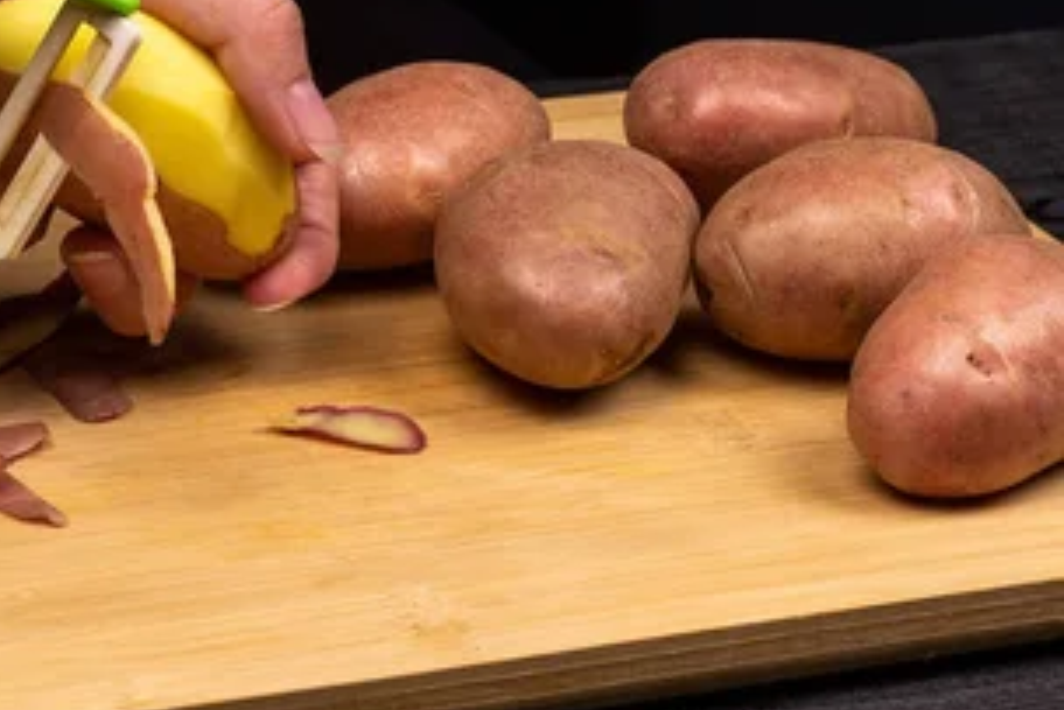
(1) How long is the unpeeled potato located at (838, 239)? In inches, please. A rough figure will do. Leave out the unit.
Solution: 3
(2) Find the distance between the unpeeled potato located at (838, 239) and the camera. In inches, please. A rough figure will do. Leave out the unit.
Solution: 48
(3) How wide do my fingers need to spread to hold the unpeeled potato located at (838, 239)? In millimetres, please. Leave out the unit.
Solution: 49
